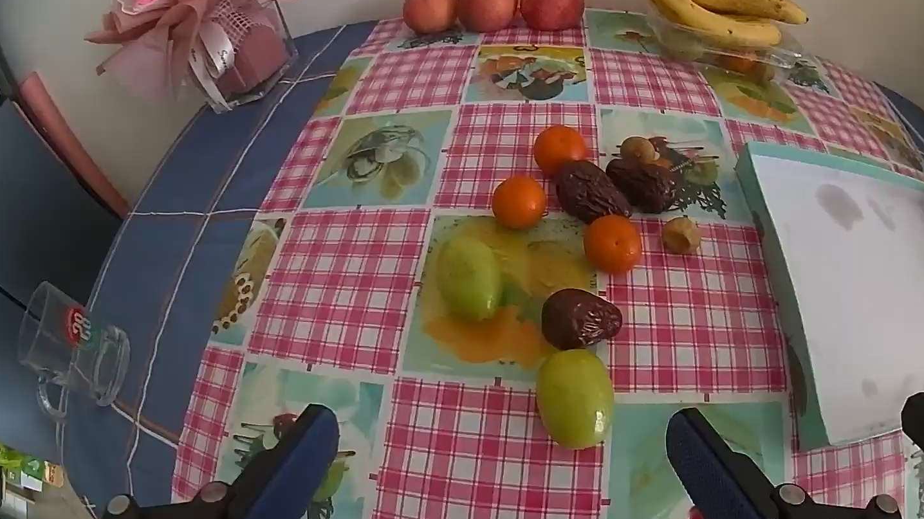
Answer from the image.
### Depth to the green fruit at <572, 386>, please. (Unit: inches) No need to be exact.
7 in.

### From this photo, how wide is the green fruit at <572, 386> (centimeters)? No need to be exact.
4 cm.

